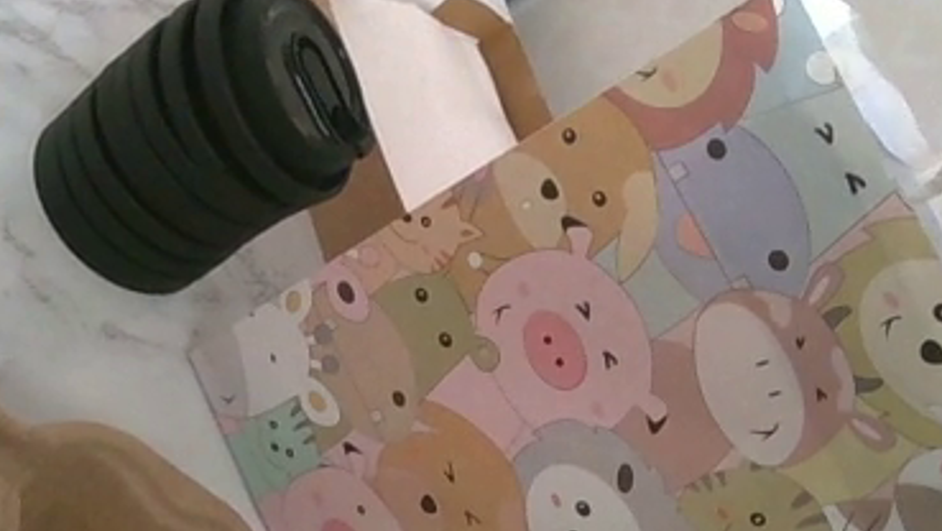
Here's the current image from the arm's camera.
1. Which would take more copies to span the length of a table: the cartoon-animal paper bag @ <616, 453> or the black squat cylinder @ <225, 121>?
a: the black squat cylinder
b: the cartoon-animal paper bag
a
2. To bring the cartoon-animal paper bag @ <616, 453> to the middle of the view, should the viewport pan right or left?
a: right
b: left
a
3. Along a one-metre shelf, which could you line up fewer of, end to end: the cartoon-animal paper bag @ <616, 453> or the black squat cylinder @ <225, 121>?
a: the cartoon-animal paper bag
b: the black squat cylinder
a
